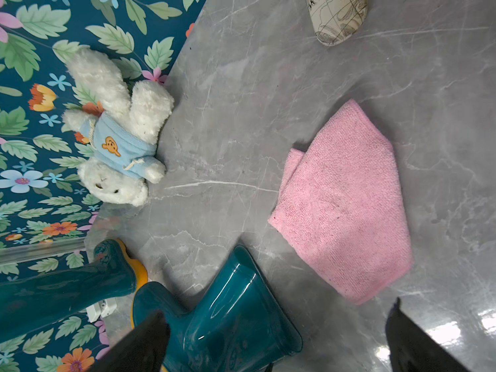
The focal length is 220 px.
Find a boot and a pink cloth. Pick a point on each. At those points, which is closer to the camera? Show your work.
Boot: pixel (5, 309), depth: about 38.6 cm
Pink cloth: pixel (338, 216), depth: about 25.5 cm
Comparison: 25.5 < 38.6
Closer: pink cloth
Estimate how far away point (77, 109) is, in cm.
45.8
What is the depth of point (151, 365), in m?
0.093
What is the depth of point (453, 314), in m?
0.217
